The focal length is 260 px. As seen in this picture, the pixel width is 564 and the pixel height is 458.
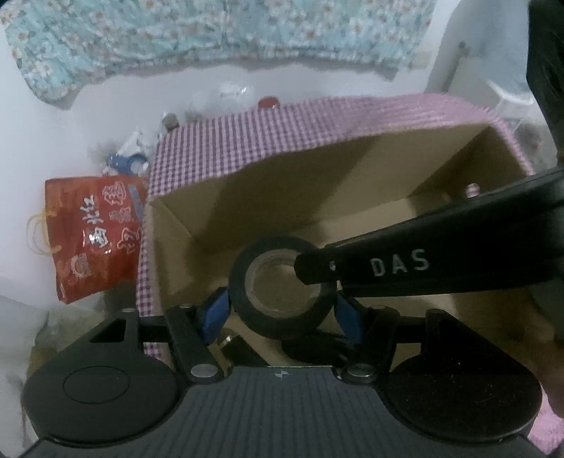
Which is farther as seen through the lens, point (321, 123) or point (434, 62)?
point (434, 62)

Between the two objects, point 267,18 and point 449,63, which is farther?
point 449,63

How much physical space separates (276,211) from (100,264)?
48.3 centimetres

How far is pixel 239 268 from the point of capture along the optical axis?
0.464 feet

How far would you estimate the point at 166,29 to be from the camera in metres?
0.47

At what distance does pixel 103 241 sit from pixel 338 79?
2.671 ft

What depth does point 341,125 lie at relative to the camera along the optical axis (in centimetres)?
30.6

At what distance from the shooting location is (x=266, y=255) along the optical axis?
0.14 m

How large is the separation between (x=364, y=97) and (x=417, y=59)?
0.62 meters

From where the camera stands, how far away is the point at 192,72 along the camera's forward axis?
2.071ft

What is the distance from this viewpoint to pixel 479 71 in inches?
22.61

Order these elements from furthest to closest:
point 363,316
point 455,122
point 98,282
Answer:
point 98,282 → point 455,122 → point 363,316

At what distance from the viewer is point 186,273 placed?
17.9 centimetres

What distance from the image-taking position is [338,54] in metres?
0.63

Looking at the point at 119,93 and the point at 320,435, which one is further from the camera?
the point at 119,93

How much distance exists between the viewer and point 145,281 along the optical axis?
243 mm

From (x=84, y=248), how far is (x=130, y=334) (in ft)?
1.77

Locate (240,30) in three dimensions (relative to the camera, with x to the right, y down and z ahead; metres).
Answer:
(-0.110, -0.519, 0.527)

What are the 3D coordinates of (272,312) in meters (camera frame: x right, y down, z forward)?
(-0.006, 0.041, 0.132)

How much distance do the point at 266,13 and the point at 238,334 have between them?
2.270 feet

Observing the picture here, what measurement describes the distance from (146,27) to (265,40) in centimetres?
32.0

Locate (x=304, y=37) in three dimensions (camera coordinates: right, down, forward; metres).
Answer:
(0.055, -0.528, 0.572)

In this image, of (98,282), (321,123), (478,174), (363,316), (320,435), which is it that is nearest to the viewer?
(320,435)
